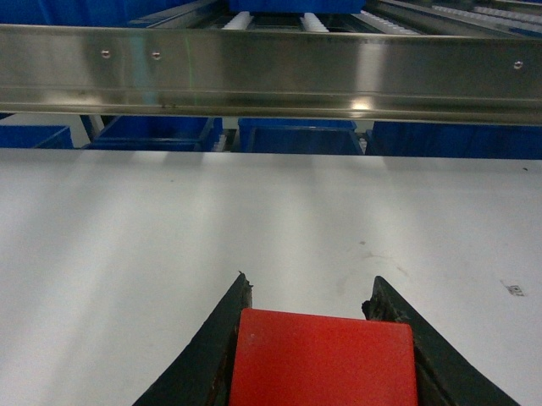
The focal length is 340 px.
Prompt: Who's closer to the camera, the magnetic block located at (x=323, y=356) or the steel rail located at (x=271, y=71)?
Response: The magnetic block, it seems.

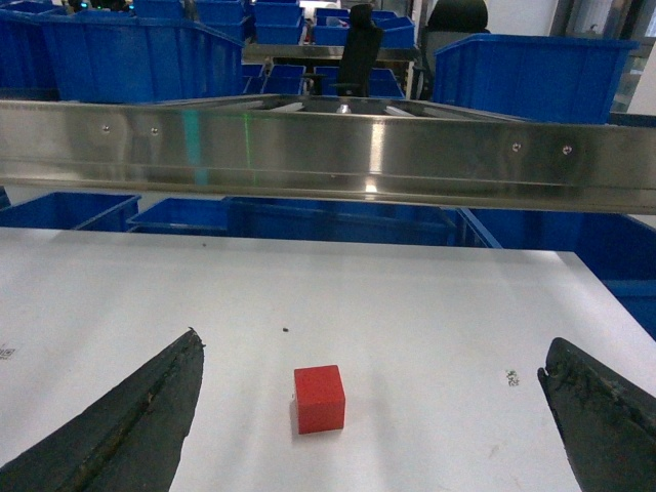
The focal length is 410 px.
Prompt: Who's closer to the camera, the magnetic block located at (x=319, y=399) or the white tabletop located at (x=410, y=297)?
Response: The magnetic block, it seems.

